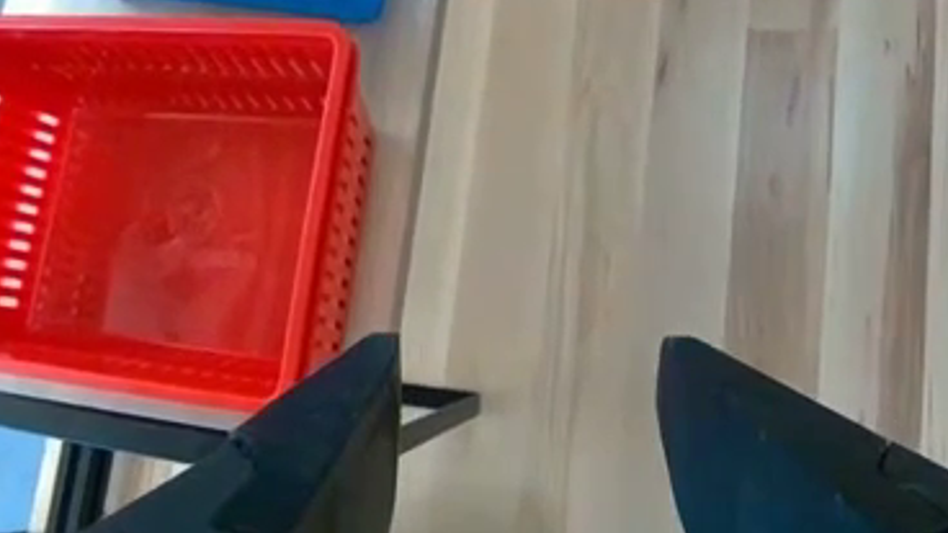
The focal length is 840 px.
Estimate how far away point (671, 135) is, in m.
0.431
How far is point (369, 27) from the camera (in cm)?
31.4
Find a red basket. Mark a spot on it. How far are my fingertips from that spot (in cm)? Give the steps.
Where the fingertips would meet: at (547, 377), depth ≈ 11.0 cm
Red basket: at (117, 212), depth ≈ 31.9 cm
Ahead = object depth − fingertip depth = 31.9 − 11.0 = 20.9 cm
Right of the fingertips ≈ -14.6 cm
Down from the fingertips ≈ -2.7 cm
Total distance = √(ahead² + right² + down²) = √(20.9² + (-14.6)² + (-2.7)²) = 25.6 cm
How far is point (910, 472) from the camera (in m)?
0.070
